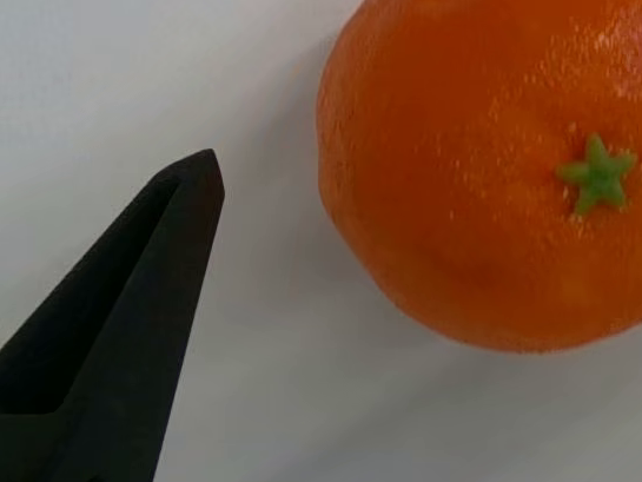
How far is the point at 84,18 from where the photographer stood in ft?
0.547

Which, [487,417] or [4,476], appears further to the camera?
[487,417]

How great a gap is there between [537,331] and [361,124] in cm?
4.2

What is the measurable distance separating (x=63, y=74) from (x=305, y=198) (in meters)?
0.057

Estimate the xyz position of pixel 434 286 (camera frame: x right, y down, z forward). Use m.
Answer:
(0.017, 0.007, 0.114)

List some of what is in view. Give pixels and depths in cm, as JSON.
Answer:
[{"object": "orange", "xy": [540, 130], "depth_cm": 9.9}]

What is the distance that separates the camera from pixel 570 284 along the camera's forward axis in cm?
10.7

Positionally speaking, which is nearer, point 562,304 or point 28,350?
point 28,350

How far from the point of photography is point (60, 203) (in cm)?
17.8

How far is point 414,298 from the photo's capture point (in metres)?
0.120

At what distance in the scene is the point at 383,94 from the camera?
110mm

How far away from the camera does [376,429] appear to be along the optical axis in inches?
7.59

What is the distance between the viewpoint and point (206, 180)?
0.123m

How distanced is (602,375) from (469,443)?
1.51 inches

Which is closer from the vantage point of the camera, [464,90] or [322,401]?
[464,90]

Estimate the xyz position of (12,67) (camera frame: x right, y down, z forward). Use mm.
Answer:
(-63, -36, 170)

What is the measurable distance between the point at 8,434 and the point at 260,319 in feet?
0.355

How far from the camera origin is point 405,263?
0.375 feet
